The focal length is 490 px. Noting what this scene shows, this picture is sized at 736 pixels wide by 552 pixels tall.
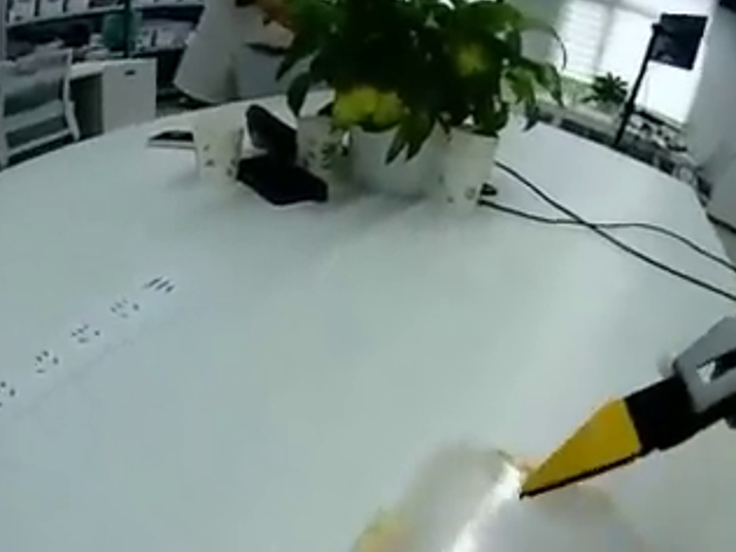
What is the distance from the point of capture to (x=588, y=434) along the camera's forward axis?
0.148 m

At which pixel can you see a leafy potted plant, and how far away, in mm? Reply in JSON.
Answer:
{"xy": [415, 59], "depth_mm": 538}

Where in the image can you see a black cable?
(592, 227)

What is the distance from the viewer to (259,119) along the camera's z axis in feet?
2.345

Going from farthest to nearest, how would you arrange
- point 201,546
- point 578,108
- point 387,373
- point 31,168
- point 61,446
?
point 578,108 → point 31,168 → point 387,373 → point 61,446 → point 201,546

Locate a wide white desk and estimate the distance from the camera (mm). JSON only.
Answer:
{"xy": [10, 511], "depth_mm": 199}

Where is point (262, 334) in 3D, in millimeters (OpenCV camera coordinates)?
(-80, 42, 363)

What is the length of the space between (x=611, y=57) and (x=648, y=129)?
2389 mm

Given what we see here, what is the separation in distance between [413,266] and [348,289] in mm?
85

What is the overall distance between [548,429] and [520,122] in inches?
56.22

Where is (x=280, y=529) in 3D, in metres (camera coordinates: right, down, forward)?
(-0.046, 0.126, 0.223)

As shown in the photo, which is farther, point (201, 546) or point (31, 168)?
point (31, 168)

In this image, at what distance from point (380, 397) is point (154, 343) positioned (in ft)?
0.561

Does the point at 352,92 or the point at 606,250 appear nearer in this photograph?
the point at 352,92

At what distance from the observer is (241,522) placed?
0.223 metres

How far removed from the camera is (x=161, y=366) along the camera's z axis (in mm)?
318

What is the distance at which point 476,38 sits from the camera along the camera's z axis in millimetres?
525

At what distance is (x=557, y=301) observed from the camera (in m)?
0.478

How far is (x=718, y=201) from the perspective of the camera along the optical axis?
4.153 metres

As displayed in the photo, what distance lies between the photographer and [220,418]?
285 millimetres
